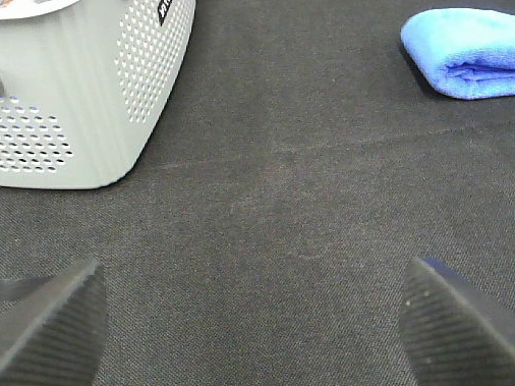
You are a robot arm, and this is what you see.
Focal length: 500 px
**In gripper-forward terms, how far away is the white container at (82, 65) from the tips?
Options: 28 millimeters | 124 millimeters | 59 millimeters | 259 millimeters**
259 millimeters

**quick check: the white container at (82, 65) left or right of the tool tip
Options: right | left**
left

